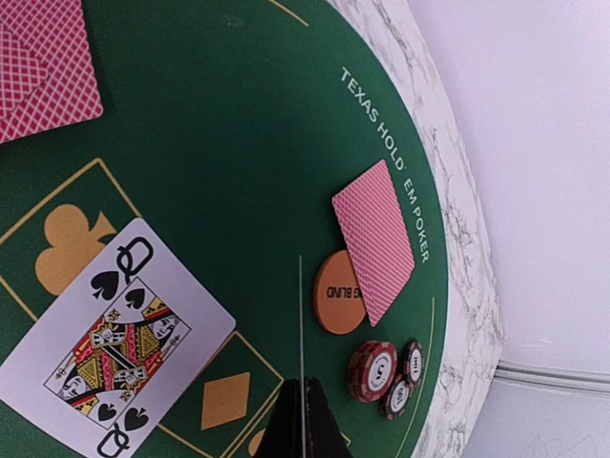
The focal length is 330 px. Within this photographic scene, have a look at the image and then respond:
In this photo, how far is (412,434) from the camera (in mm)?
256

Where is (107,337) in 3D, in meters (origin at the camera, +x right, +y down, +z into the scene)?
(-0.069, 0.040, 0.101)

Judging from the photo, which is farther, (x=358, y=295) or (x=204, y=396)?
(x=358, y=295)

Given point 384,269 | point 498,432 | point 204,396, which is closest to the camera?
point 204,396

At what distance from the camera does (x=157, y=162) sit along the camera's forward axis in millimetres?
117

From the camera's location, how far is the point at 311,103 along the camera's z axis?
173 millimetres

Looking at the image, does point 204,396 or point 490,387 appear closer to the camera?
point 204,396

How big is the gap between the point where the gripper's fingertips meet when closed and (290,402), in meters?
0.017

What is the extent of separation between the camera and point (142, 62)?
4.36 inches

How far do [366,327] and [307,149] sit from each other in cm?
11.7

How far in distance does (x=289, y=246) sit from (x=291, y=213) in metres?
0.016

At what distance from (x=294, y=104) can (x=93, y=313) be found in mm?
135

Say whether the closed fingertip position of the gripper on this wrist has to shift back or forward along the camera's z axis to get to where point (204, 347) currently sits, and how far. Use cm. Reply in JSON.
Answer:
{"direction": "forward", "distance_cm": 3.4}

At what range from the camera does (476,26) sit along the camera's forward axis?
26.0cm

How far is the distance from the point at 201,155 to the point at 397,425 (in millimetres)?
257

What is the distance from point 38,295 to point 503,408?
2.316 feet

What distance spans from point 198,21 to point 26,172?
0.099 metres

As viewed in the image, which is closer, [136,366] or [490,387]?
[136,366]

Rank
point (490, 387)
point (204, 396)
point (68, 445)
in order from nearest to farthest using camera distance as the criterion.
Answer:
point (68, 445) < point (204, 396) < point (490, 387)

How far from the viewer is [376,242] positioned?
8.12 inches

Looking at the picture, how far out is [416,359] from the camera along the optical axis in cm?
23.9

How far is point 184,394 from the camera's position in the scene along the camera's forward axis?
12.0 centimetres

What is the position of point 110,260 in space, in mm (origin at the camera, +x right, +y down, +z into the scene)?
(-67, 12, 104)

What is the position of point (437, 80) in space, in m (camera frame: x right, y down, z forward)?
(0.149, -0.155, 0.304)

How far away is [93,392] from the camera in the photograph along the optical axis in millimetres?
95

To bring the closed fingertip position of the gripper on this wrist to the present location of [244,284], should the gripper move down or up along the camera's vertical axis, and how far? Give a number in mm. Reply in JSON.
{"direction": "up", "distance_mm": 26}

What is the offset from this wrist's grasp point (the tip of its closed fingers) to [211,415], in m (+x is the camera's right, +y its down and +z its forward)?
(-0.040, 0.033, 0.034)
